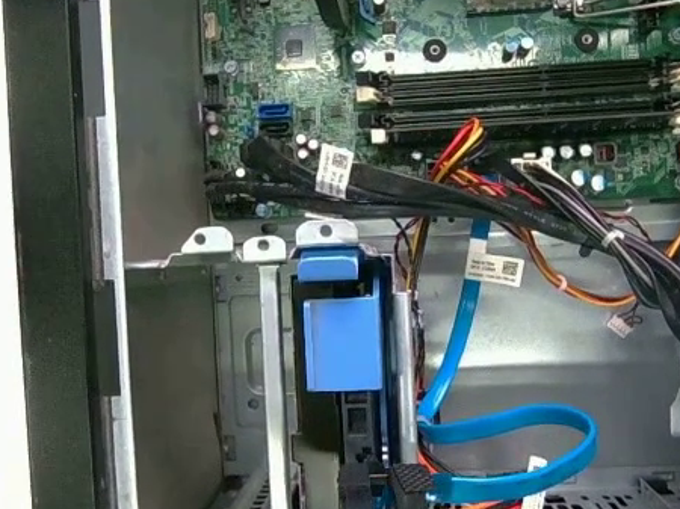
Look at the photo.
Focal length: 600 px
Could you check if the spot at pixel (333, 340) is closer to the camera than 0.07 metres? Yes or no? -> No.
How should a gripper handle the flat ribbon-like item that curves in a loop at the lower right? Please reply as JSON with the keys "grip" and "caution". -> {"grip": "Hold it gently by its connector", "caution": "Avoid pulling on, creasing or sharply bending the cable"}
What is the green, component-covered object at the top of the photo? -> A computer circuit board
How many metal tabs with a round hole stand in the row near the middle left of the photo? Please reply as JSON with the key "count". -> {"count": 3}
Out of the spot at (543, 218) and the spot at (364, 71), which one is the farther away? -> The spot at (364, 71).
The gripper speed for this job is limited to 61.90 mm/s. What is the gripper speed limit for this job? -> 61.90 mm/s
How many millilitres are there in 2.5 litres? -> There are 2,500 millilitres in 2.5 litres.
